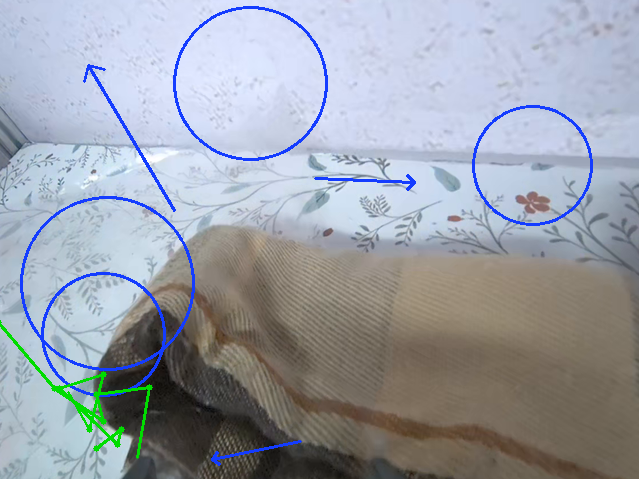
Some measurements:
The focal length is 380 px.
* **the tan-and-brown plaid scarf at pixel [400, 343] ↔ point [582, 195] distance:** 7.8 in.
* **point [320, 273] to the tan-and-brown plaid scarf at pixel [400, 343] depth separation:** 1.4 in.
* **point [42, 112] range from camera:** 19.2 in.
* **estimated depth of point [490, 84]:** 12.8 in.
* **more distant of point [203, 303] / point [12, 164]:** Point [12, 164].
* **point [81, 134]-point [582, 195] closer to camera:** Point [582, 195].
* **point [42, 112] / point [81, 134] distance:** 2.4 in.
